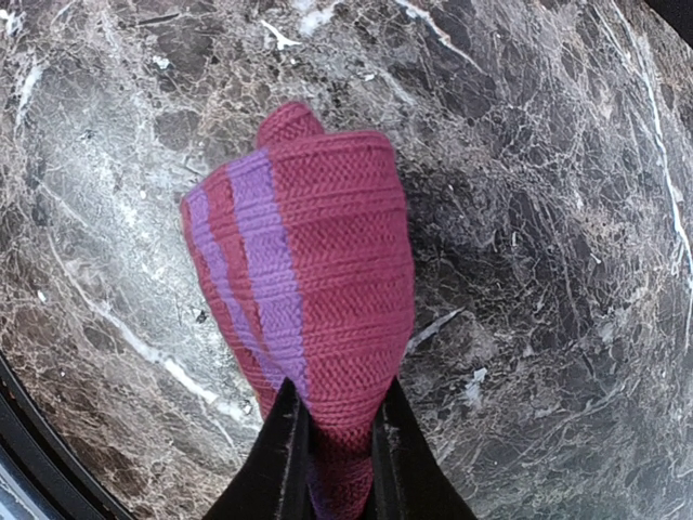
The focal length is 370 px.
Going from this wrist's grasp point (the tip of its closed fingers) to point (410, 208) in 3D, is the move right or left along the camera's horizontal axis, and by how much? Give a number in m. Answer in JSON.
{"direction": "right", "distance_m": 0.026}

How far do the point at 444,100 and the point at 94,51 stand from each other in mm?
141

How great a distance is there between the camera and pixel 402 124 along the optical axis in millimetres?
128

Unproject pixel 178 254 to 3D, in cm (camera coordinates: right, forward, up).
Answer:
(-5.6, 12.4, 0.3)

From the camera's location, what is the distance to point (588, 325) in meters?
0.15

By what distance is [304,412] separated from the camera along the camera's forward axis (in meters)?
0.07

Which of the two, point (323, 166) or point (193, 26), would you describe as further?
point (193, 26)

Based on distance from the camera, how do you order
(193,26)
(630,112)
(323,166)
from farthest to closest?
(630,112) → (193,26) → (323,166)

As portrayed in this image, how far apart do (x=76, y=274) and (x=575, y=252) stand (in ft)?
0.69

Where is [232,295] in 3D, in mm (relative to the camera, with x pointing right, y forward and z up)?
(-22, 77, -7)

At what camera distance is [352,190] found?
0.07 m

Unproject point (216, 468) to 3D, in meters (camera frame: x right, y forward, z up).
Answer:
(-0.050, 0.134, -0.087)

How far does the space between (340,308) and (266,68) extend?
0.10 m

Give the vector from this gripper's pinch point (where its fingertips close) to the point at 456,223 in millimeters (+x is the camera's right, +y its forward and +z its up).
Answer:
(44, 54, 44)

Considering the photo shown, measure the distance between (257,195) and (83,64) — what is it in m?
0.12

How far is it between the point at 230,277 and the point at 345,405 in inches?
1.37

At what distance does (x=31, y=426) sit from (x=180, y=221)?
0.425ft

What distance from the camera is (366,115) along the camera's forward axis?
0.13 metres

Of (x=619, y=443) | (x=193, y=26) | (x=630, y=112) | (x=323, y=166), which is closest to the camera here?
(x=323, y=166)

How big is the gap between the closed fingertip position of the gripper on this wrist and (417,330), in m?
0.06

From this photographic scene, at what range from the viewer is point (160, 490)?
0.436ft

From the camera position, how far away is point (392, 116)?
0.13 m

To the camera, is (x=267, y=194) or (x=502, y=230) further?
(x=502, y=230)

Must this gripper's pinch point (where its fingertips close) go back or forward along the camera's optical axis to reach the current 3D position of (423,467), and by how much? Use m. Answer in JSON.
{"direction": "back", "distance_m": 0.026}

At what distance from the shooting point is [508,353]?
14.3 cm

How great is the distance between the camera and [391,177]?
0.07 metres
